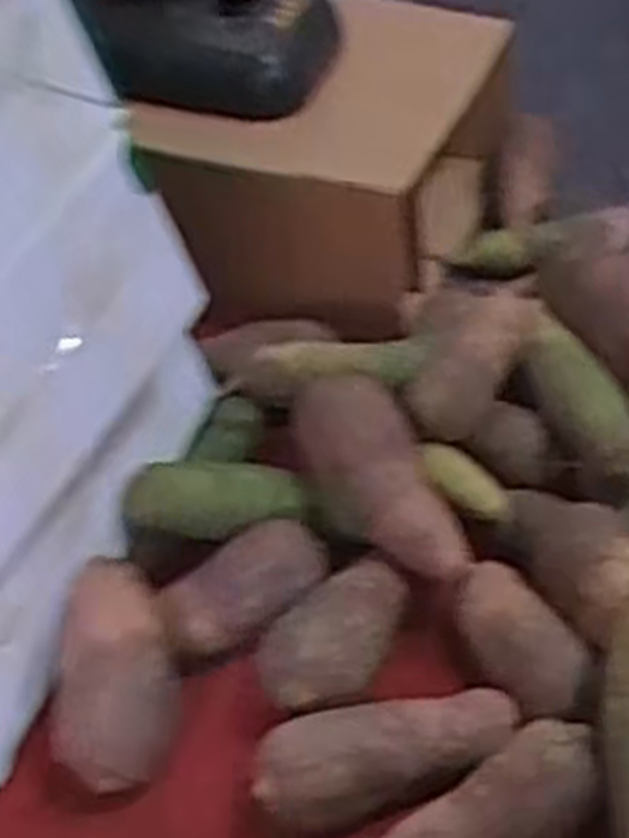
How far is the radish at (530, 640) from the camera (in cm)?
80.8
